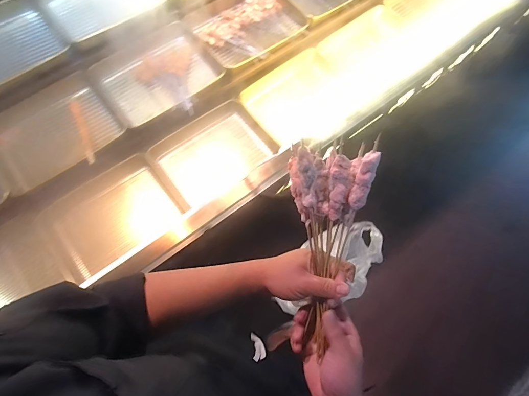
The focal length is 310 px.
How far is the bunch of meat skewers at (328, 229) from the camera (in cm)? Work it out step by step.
Edges: (377, 140), (317, 353)
Actual size: about 29.2 cm
Apparent size = sqrt((377 - 317)^2 + (353 - 140)^2) = 221 px
Depth = focal length * actual size / apparent size = 310 * 29.2 / 221 = 41.0 cm
